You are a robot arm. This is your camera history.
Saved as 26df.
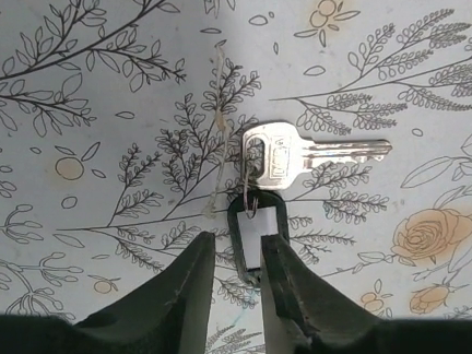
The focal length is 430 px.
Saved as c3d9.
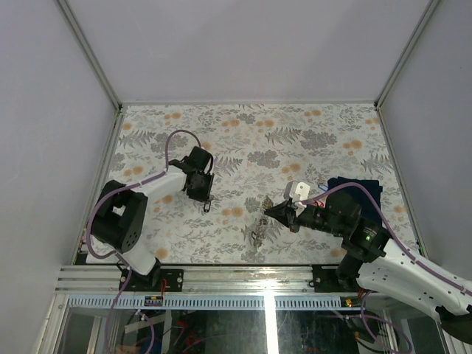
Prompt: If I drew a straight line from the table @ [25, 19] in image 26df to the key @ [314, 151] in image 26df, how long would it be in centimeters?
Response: 9.5

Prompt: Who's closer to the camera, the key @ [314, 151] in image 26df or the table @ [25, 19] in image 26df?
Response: table

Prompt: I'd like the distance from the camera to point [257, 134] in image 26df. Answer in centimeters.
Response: 14.1

